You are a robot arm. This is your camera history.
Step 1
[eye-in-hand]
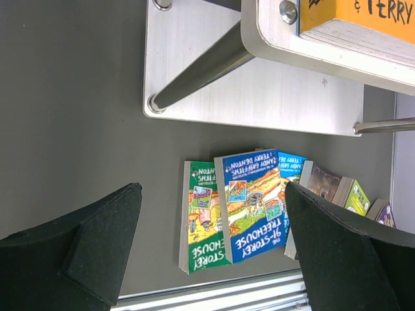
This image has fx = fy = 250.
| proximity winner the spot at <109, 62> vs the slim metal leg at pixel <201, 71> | The slim metal leg at pixel <201, 71>. |
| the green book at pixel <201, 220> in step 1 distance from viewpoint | 462mm. |
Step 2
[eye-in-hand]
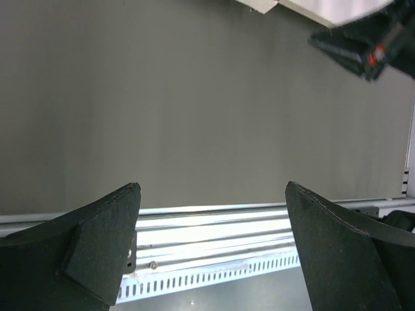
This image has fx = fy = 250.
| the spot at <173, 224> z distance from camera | 417mm. |
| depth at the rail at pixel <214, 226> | 451mm. |
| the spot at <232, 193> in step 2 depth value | 462mm. |
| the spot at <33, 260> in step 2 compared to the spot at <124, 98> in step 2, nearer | The spot at <33, 260> in step 2. |
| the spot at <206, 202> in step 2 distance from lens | 441mm. |
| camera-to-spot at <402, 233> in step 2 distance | 76mm. |
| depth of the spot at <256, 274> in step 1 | 546mm. |
